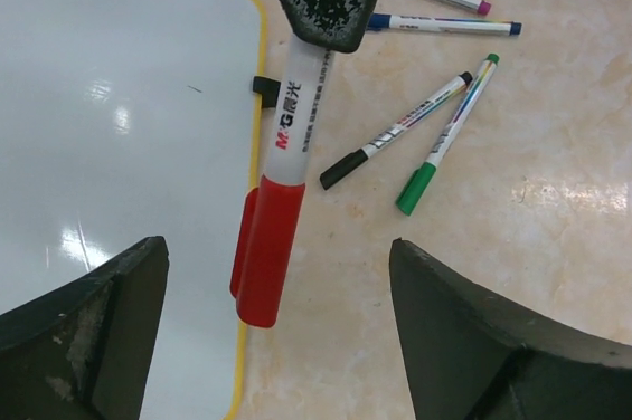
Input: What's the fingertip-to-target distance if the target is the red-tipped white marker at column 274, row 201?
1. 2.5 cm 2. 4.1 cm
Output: 2
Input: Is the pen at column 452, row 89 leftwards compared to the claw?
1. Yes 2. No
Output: 2
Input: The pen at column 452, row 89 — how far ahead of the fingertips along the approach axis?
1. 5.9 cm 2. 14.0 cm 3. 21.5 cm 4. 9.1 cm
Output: 3
